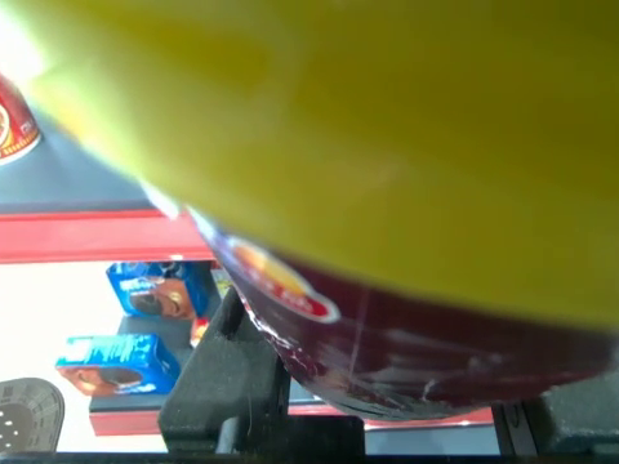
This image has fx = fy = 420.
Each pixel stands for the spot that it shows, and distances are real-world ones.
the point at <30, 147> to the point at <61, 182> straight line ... 6 centimeters
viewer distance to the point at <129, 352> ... 57 centimeters
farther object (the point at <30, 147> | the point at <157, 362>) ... the point at <157, 362>
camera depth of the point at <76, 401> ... 64 centimeters
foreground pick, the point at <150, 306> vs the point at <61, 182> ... the point at <61, 182>
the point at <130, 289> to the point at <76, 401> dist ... 18 centimeters
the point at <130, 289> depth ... 64 centimeters
